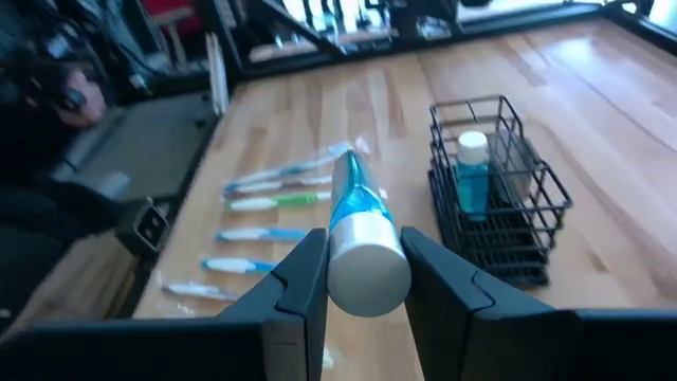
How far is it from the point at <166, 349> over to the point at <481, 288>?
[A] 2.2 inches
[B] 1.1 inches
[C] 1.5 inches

[A]

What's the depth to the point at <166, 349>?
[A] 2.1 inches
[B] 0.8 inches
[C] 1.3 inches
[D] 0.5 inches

[C]

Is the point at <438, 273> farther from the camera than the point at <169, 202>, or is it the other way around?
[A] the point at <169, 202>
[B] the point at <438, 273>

[A]

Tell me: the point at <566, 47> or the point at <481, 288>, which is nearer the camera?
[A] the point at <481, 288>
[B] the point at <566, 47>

[A]

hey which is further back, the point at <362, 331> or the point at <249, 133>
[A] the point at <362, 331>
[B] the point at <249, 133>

[B]

